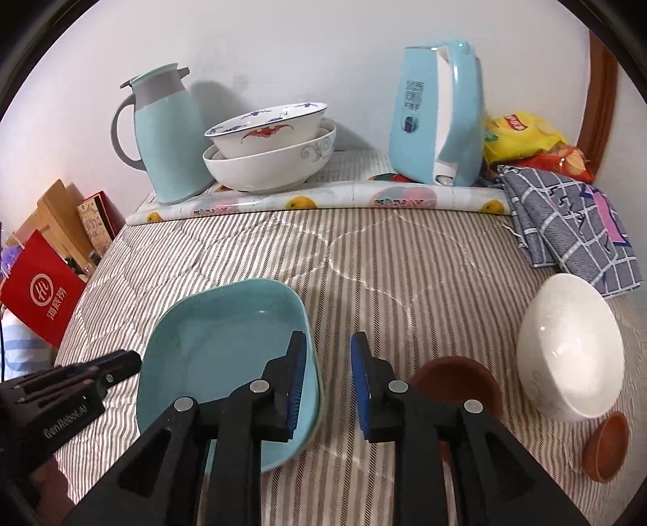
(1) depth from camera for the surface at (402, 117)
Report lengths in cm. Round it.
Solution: 27
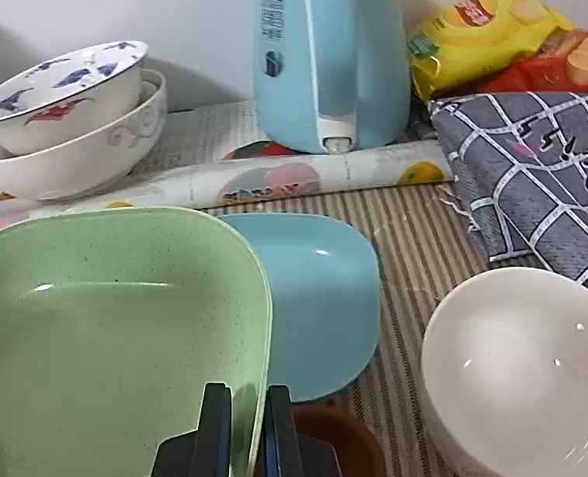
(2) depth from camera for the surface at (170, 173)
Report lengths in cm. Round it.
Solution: 40
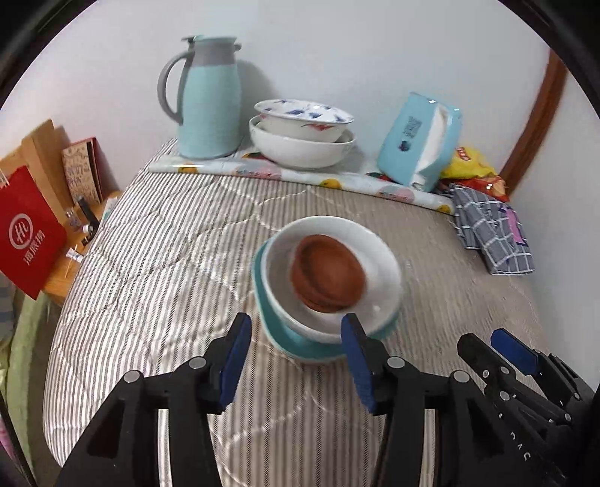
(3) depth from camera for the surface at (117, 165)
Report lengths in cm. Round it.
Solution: 49
